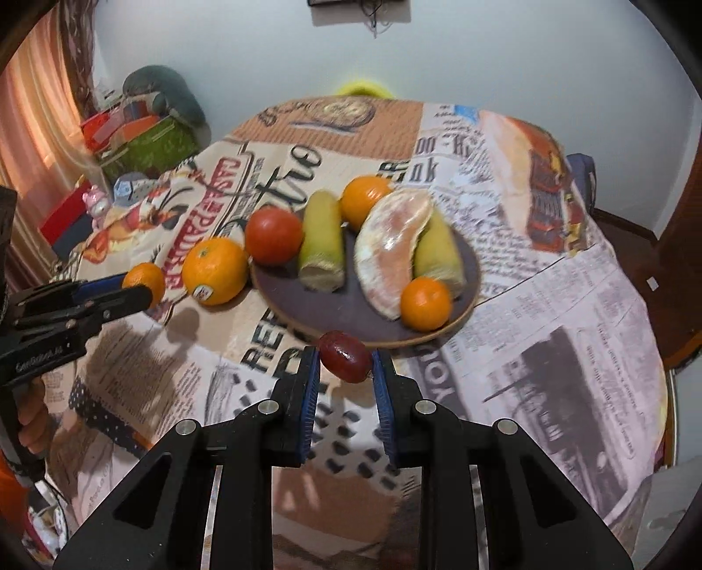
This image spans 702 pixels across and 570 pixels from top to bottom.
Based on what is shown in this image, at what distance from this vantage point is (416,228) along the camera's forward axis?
7.93 inches

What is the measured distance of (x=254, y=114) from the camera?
114.5 centimetres

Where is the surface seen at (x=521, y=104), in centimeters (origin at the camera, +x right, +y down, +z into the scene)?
(81.0, -84.4, 80.7)

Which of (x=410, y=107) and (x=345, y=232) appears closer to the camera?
(x=345, y=232)

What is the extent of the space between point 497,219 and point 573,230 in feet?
0.393

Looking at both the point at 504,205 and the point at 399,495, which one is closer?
the point at 399,495

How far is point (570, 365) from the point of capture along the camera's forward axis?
0.508 ft

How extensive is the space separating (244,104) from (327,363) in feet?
4.908

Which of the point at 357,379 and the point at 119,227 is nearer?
the point at 357,379

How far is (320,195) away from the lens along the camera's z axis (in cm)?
25.5

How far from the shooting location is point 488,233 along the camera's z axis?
0.818ft

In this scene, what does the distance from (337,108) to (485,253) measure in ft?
1.325

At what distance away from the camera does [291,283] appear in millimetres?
213

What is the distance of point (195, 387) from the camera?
176 millimetres

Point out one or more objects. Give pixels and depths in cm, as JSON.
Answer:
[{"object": "dark plate", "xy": [316, 307], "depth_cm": 19.8}, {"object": "round table", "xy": [571, 333], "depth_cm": 16.8}, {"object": "tomato", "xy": [274, 236], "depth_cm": 19.3}, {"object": "cushion", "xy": [172, 87], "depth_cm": 90.1}, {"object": "peeled citrus segment", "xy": [391, 254], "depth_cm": 19.9}, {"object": "large orange", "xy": [215, 271], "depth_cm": 20.1}]

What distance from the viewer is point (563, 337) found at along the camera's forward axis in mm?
168

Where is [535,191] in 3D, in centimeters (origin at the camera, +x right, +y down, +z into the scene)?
(25.5, -13.2, 27.6)

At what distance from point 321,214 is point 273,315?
0.095m
